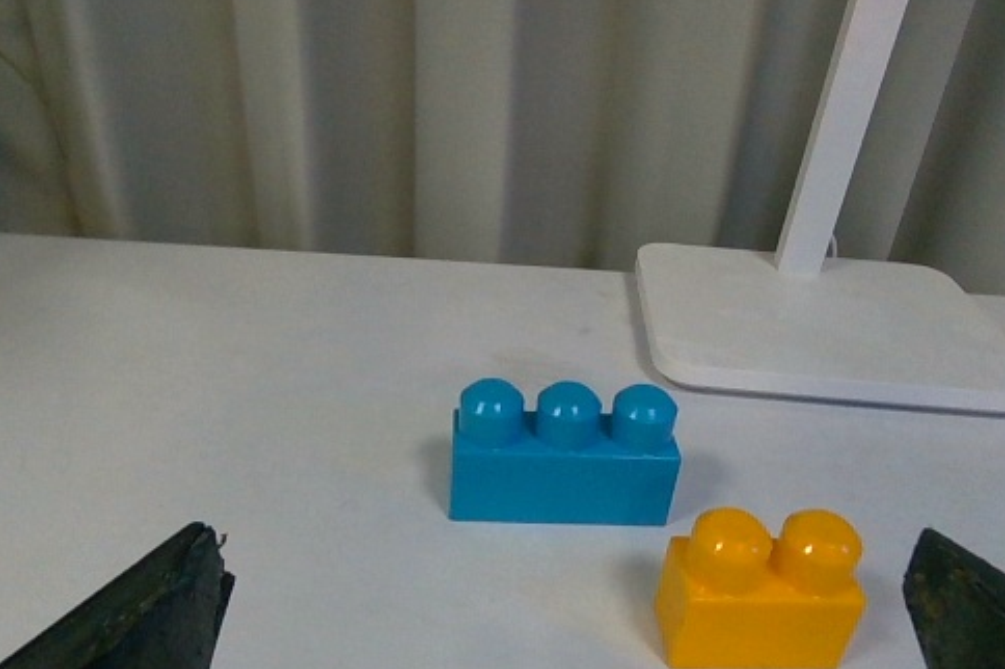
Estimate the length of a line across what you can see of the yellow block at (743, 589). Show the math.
Physical span ≈ 7.0 cm
Edges: (659, 588), (862, 592)
Span in the image = √((862 − 659)² + (592 − 588)²) = 203 px
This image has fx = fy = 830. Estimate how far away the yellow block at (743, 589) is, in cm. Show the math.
Distance = focal length × physical span / span in the image = 830 × 7.0 / 203 = 28.6 cm
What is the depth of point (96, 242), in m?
0.580
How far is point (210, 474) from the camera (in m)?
0.381
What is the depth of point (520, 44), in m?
0.562
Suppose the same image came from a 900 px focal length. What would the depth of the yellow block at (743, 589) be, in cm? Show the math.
Distance = focal length × physical span / span in the image = 900 × 7.0 / 203 = 31.0 cm
